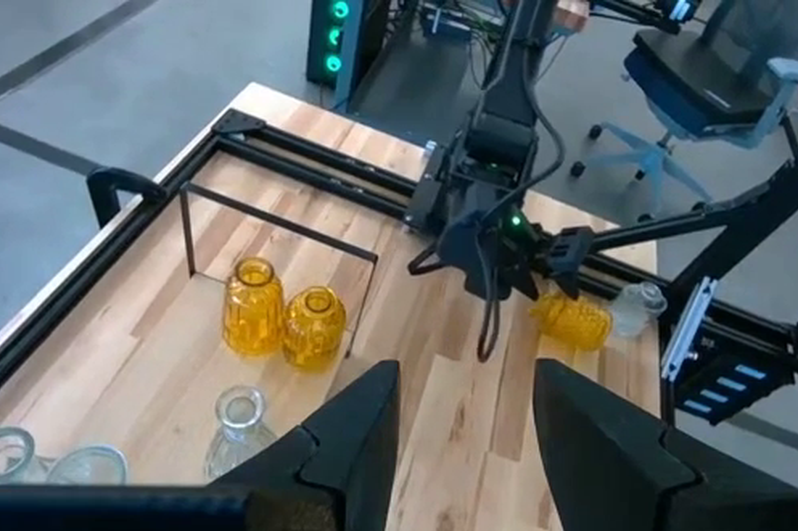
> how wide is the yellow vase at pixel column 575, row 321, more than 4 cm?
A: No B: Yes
B
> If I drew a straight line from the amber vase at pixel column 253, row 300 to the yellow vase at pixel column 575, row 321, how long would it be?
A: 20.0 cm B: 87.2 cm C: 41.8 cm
C
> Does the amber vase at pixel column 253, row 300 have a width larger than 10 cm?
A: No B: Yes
A
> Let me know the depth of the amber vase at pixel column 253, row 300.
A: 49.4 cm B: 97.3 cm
A
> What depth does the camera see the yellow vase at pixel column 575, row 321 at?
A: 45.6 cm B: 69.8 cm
B
